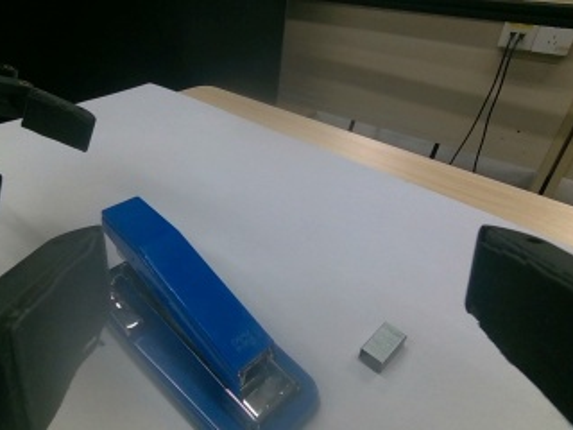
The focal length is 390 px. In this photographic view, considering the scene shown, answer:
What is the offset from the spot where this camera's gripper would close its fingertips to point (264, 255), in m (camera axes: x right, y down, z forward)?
(-0.014, 0.021, 0.148)

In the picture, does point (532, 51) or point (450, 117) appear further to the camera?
point (450, 117)

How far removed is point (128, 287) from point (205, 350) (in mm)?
67

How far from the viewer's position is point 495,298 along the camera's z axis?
0.09 m

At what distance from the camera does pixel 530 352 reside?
3.14 inches

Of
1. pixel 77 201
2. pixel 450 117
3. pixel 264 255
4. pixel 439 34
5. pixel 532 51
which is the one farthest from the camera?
pixel 450 117

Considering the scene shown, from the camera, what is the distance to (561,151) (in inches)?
48.44

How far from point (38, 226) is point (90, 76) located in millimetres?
661

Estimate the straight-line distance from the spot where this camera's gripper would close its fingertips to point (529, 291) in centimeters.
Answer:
5.9

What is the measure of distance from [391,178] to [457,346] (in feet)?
0.57

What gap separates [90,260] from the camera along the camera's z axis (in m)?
0.07

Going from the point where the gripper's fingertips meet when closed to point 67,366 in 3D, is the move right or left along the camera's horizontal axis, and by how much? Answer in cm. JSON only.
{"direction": "left", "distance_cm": 3.6}

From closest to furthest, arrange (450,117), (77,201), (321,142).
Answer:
(77,201) < (321,142) < (450,117)

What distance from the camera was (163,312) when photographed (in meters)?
0.18

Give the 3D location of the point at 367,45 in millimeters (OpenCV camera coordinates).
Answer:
(284, -598, 1401)

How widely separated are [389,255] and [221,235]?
116 mm

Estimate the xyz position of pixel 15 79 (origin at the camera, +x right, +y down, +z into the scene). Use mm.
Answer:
(-156, -78, 210)

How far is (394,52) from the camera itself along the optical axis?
1.36 metres

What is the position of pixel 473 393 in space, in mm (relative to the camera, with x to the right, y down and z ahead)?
(87, 83, 189)

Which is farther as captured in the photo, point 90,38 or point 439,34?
point 439,34

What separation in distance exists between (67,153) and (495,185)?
1.377ft

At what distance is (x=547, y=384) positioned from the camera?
0.08m

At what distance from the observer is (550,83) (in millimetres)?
1172

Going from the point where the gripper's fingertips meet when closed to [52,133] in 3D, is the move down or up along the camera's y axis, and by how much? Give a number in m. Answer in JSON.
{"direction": "up", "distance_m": 0.054}

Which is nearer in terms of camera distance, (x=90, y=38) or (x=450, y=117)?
(x=90, y=38)

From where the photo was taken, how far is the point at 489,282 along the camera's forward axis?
8.9cm

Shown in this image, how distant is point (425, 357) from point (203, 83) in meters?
1.02
